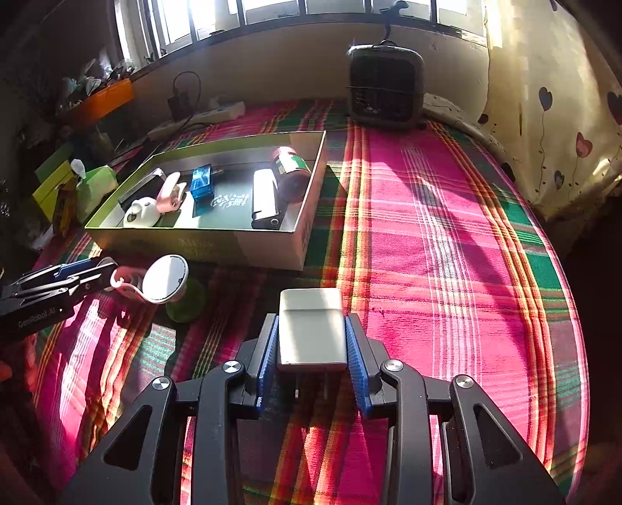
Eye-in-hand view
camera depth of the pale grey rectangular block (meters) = 0.109
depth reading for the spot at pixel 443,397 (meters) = 0.062
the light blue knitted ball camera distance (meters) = Not in view.
